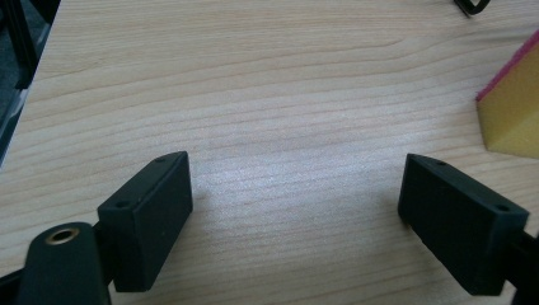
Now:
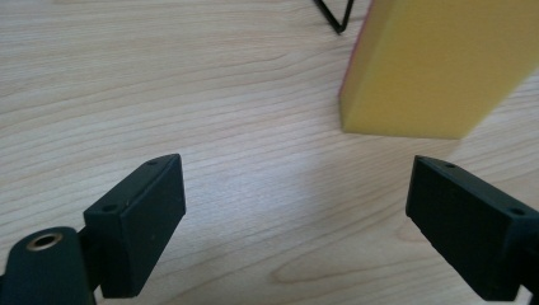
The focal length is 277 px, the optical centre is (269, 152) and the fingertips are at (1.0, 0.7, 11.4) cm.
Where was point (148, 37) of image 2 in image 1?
[233, 10]
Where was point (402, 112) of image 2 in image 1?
out of view
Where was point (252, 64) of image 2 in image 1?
[359, 50]
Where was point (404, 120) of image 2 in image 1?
out of view
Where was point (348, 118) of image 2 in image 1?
[503, 138]
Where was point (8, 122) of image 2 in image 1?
[81, 103]
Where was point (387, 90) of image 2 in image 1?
out of view
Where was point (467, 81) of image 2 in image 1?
out of view
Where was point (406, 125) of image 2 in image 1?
out of view
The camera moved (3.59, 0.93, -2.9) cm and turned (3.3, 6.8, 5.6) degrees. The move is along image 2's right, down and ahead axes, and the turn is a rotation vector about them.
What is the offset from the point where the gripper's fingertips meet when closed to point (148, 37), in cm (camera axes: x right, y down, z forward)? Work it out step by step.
Same point in image 1: (233, 10)
Lens distortion: small
Without the rotation = (233, 10) rotated by (-3.3, -6.8, -5.6) degrees = (187, 32)
Parallax in x = 187 - 148 = 39 px
Pixels from centre = 187 - 269 = -82 px
Depth = (focal length * move right - pixels from centre * move ahead) / parallax = (277 * 3.59 - (-82) * (-2.9)) / 39 = (994.43 - 237.8) / 39 = 756.63 / 39 = 19.4 cm
Right of the camera ~ -8.6 cm
Down from the camera ~ -8.2 cm
From the fingertips = (right, down, depth) - fingertips = (-8.6, -8.2, 19.4) - (1.0, 0.7, 11.4) = (-9.6, -8.9, 8.0) cm
Would the fingertips close on that exact spot? no
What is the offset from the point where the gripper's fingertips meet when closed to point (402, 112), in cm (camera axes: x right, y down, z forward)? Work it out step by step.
Same point in image 1: out of view, so can't triangulate
Depth by eye ~ 13.8 cm
Right of the camera = (x - centre x) * depth / focal length = (402 - 269) * 13.8 / 277 = 6.6 cm
Down from the camera = (y - centre y) * depth / focal length = (112 - 152) * 13.8 / 277 = -2.0 cm
From the fingertips = (right, down, depth) - fingertips = (6.6, -2.0, 13.8) - (1.0, 0.7, 11.4) = (5.6, -2.7, 2.4) cm
Would the fingertips close on that exact spot? no
